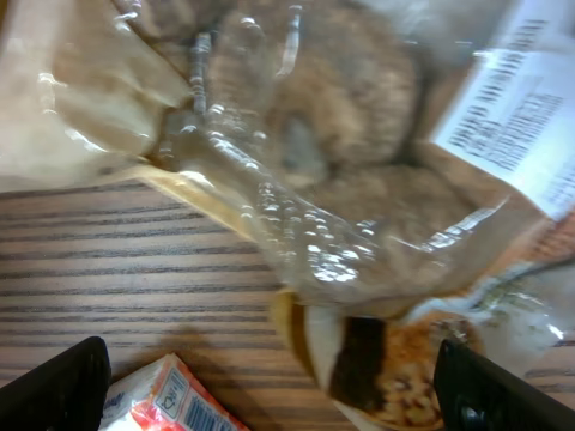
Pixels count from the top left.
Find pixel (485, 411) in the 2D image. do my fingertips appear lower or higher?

Higher.

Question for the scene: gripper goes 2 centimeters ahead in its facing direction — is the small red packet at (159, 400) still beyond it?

Yes.

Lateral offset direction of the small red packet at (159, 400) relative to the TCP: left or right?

Left.

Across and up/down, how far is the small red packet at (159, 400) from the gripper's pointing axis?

Left 4.2 centimeters, down 5.3 centimeters.

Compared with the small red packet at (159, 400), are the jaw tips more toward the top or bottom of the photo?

Top.

